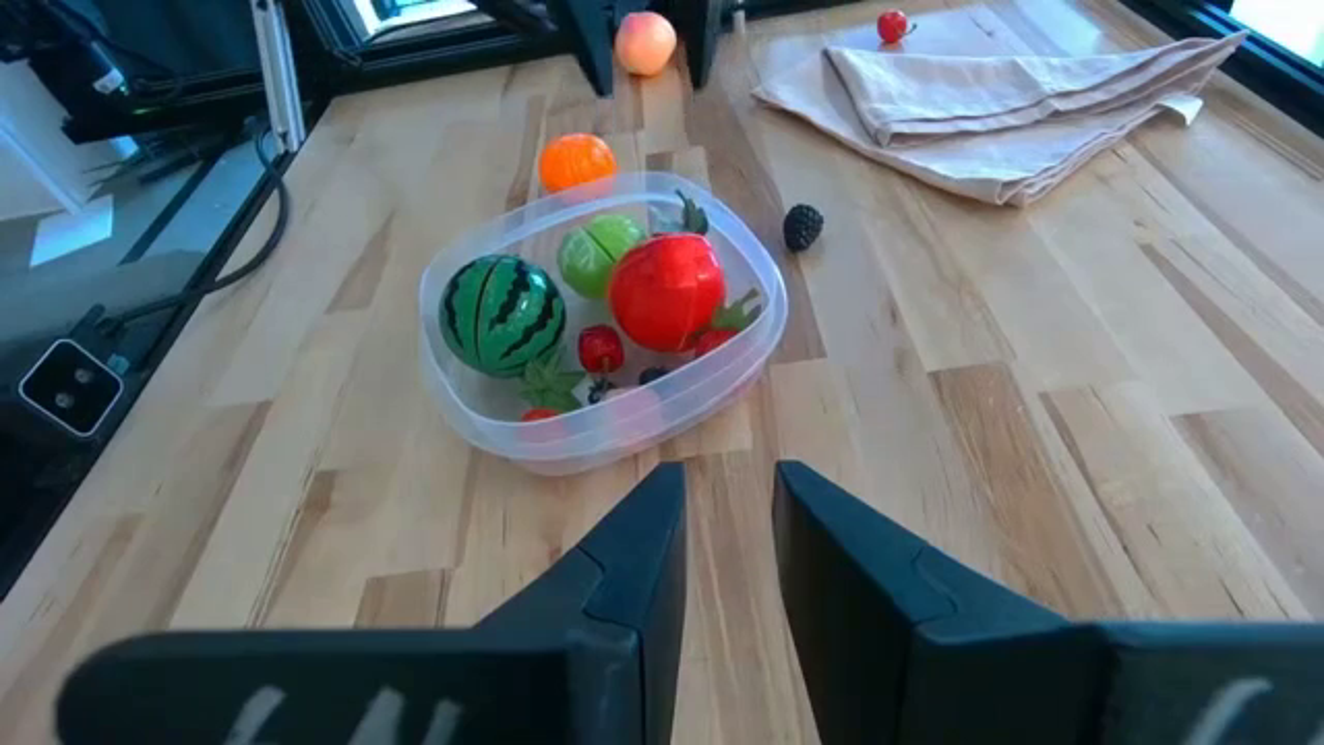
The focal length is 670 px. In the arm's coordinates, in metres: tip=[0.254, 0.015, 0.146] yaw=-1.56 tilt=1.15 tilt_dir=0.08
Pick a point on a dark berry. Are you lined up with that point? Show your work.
Dark berry: pixel (799, 228)
Spot straight below the gripper: below the picture
Offset right in the picture ≈ 0.040 m
Offset up in the picture ≈ 0.267 m
Picture right, in the arm's axes = (cos(yaw), sin(yaw)) = (cos(-1.56), sin(-1.56)) = (0.011, -1.000)
Picture up, in the arm's axes = (-sin(yaw), cos(yaw)) = (1.000, 0.011)
Move = offset right × picture right + offset up × picture up = 0.040 × (0.011, -1.000) + 0.267 × (1.000, 0.011) = (0.267, -0.037) m
New position = tip + move = (0.254, 0.015) + (0.267, -0.037) = (0.521, -0.022) m
Length of the move = √(0.267² + (-0.037)²) = 0.270 m
Lined up (within 0.02 m)? 0.270 ≥ 0.02, so no
